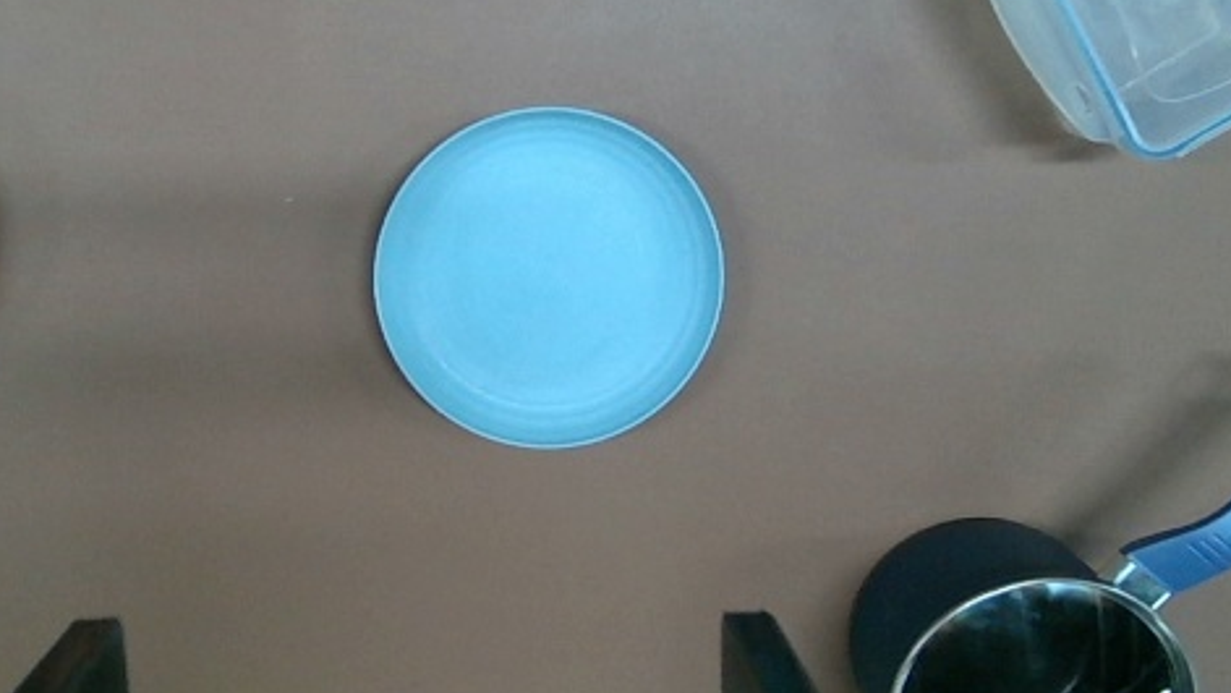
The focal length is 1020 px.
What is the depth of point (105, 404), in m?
0.619
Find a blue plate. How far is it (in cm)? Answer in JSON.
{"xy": [550, 244], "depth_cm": 59.3}
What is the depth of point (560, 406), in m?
0.607
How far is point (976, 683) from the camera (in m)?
0.576
